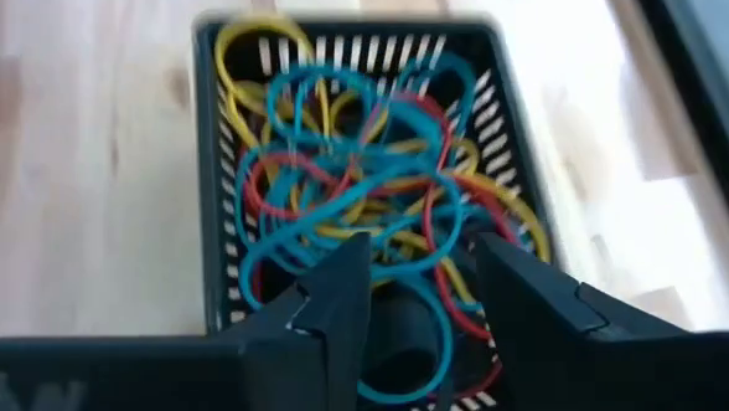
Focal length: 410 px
(1) which direction should the robot hand go, and how much, to face the bin at pixel 213,181 straight on
In inches, please.
Solution: left: 2.5 inches and up: 0.6 inches
(2) Estimate depth: the bin at pixel 213,181. In inches, please.
Solution: roughly 4.7 inches
